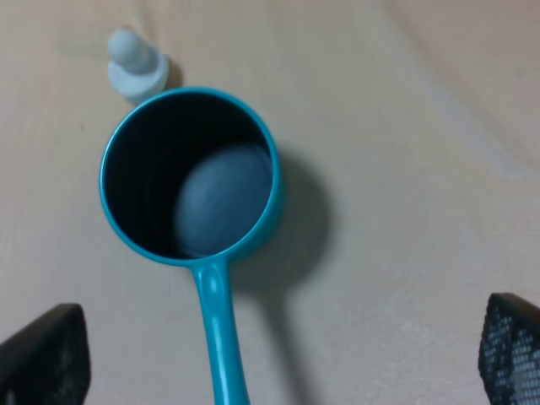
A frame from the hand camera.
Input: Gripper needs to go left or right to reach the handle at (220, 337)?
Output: Left.
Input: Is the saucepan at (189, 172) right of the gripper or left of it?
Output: Left.
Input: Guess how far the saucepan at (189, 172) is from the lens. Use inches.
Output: Around 14.5 inches.
